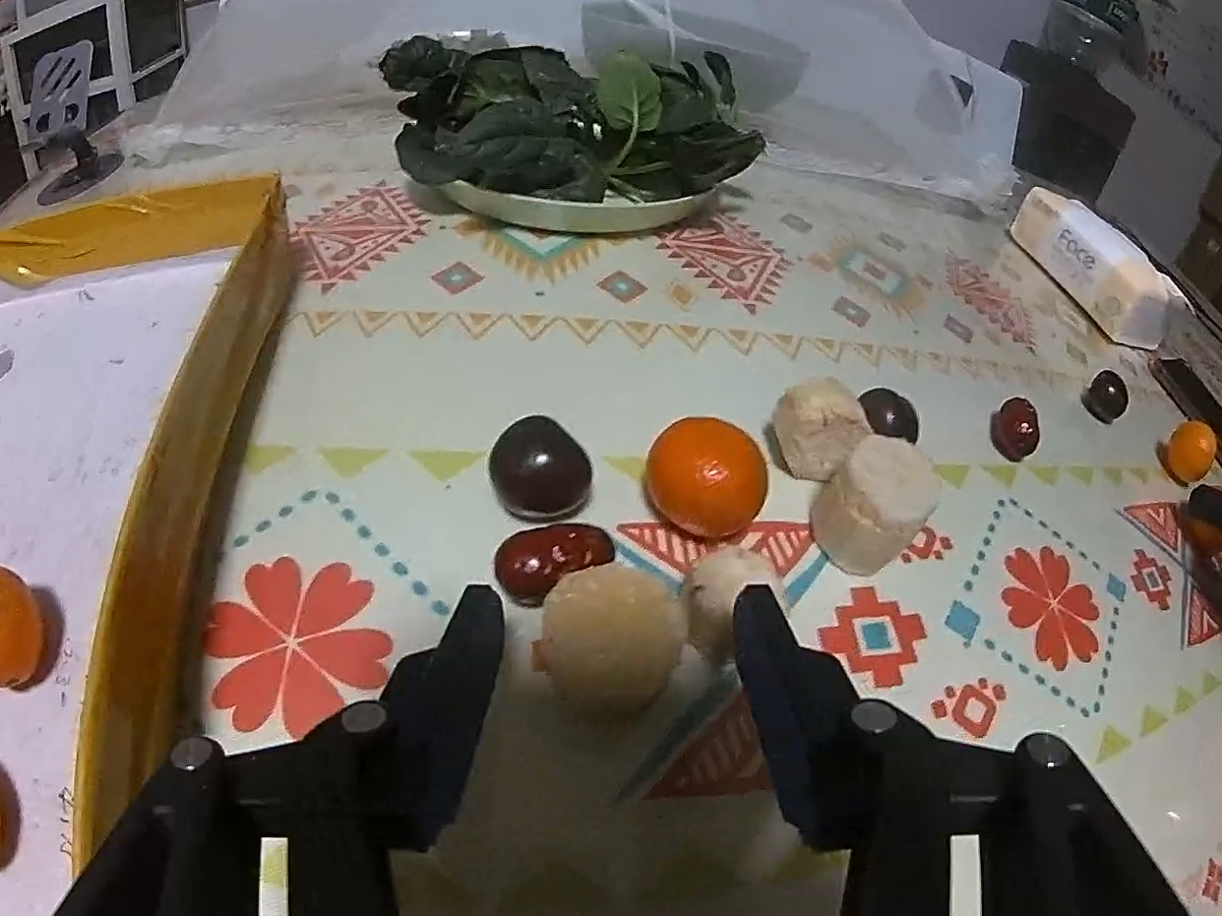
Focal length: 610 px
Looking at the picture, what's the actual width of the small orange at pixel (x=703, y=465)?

35 millimeters

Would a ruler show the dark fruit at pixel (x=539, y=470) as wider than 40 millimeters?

No

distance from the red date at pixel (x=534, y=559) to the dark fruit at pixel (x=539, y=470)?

26 millimeters

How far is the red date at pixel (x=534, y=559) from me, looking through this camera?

144 millimeters

